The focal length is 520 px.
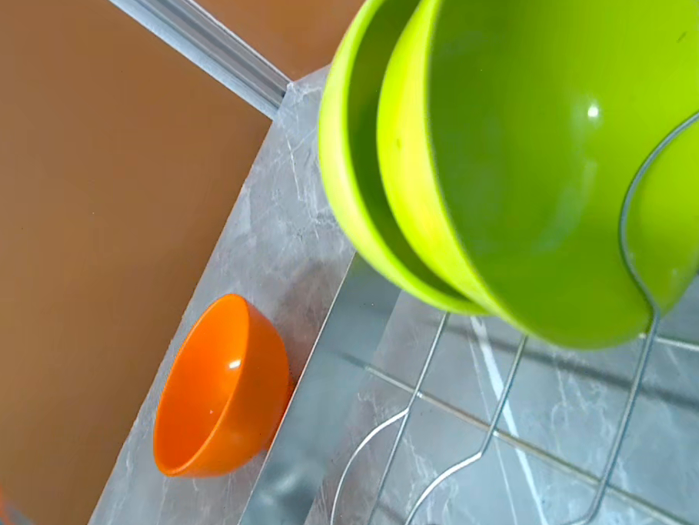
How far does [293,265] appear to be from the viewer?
1.420ft

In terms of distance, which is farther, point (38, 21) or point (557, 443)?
point (38, 21)

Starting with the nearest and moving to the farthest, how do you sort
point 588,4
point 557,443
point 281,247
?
point 588,4 → point 557,443 → point 281,247

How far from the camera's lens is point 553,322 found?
0.145 m

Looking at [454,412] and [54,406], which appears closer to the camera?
[454,412]

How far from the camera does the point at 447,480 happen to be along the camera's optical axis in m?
0.231

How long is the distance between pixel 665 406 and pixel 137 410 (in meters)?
0.584

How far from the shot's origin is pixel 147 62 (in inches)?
24.15

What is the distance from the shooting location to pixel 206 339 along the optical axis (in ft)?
1.224

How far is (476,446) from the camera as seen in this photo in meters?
0.228

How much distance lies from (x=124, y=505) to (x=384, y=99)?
0.484 meters

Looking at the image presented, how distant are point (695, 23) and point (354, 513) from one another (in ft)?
0.770

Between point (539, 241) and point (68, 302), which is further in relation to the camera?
point (68, 302)

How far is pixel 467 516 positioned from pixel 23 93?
58.7 cm

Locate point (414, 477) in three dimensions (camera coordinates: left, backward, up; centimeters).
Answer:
(-2.9, -24.6, -9.4)

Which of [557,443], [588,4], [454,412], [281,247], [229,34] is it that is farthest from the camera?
[229,34]

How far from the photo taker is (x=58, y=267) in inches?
22.39

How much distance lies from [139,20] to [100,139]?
0.143m

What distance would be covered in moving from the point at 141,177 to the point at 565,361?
1.779ft

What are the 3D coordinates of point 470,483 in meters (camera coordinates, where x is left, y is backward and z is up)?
(-0.050, -0.223, -0.087)

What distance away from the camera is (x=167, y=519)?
0.411 meters

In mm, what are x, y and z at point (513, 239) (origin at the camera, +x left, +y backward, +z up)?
(-54, -178, 7)

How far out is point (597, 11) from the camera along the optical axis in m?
0.166
